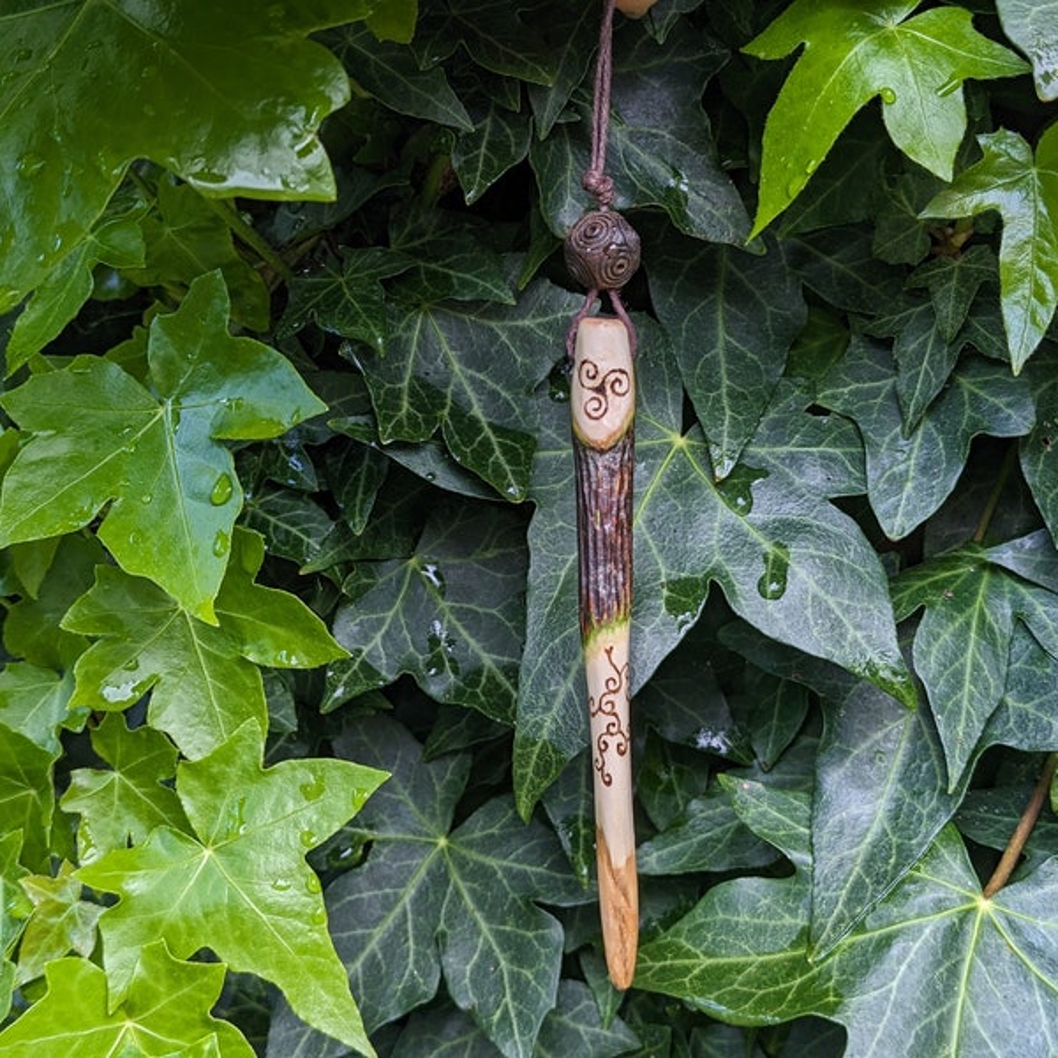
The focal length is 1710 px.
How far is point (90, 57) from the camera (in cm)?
30.7
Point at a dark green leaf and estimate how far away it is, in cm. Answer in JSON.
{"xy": [725, 334], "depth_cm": 35.8}
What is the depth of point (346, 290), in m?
0.36
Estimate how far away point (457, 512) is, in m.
0.38
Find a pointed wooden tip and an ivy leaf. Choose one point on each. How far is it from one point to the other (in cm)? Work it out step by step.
Pointed wooden tip: at (618, 912), depth ≈ 33.7 cm
Ivy leaf: at (706, 549), depth ≈ 35.0 cm
Gap across the image ≈ 7.4 cm
Depth gap = 35.0 − 33.7 = 1.3 cm
Distance = √(gap across the image² + depth gap²) = √(7.4² + 1.3²) = 7.5 cm
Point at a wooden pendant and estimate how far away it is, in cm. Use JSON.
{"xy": [607, 614], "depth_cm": 32.7}
